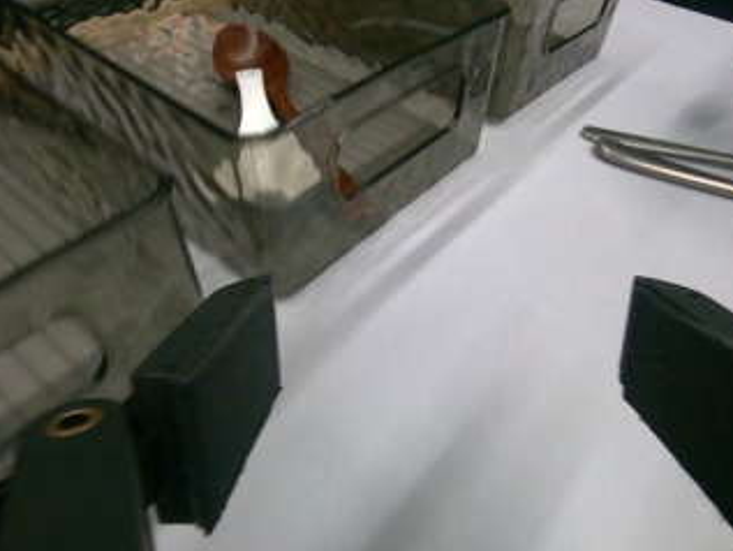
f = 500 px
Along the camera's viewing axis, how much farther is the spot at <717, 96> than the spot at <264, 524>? 17.4 cm more distance.
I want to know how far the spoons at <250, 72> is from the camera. Its depth is about 28.7 cm.
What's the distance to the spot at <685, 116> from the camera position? Estimated at 30.8 cm.
